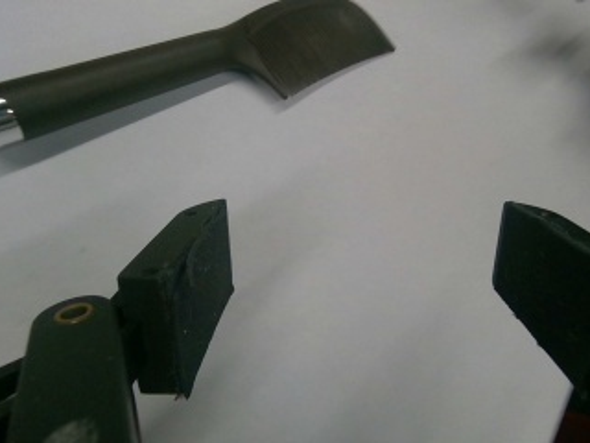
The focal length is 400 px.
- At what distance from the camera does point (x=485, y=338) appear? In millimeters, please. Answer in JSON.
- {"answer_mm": 185}
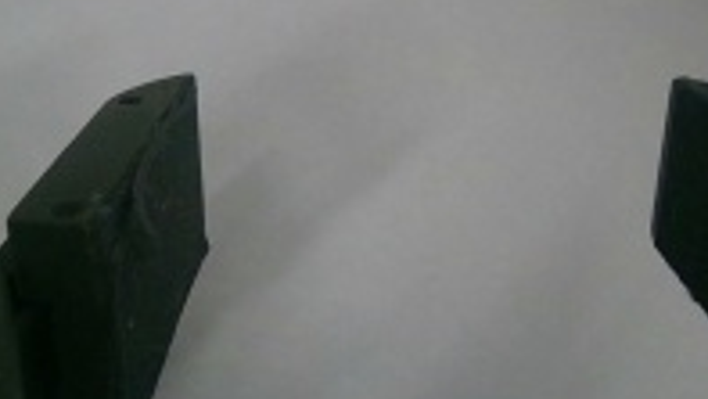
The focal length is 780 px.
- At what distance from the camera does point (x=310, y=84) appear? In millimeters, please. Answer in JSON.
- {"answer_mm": 152}
